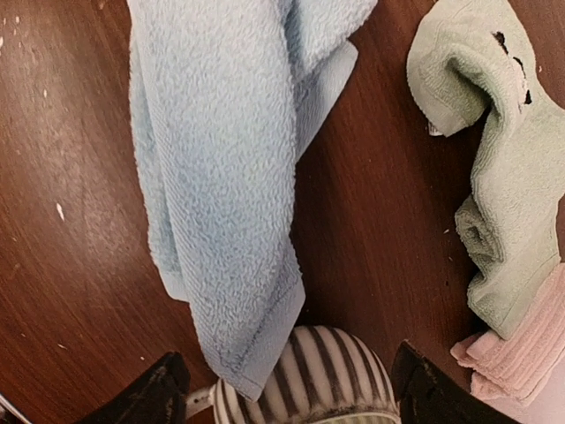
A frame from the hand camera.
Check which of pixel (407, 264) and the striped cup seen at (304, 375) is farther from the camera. pixel (407, 264)
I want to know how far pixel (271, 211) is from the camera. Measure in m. 0.099 m
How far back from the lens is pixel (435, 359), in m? 0.222 m
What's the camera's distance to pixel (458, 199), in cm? 17.9 cm
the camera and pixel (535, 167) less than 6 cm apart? nope
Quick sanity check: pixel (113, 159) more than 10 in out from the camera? nope
